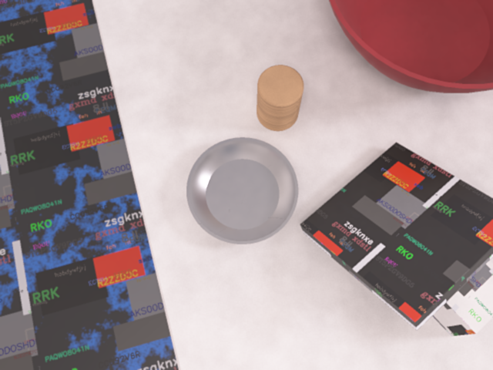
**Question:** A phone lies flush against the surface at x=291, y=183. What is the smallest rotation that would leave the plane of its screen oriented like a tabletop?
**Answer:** 48 degrees

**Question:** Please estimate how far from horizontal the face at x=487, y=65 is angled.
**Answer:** 57 degrees

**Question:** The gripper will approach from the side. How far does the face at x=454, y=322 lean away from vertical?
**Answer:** 0 degrees

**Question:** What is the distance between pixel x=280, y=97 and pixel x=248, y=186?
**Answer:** 8.7 cm

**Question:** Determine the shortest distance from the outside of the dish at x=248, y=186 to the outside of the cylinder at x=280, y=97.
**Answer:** 1.9 cm

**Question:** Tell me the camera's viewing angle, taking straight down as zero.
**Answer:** 18 degrees

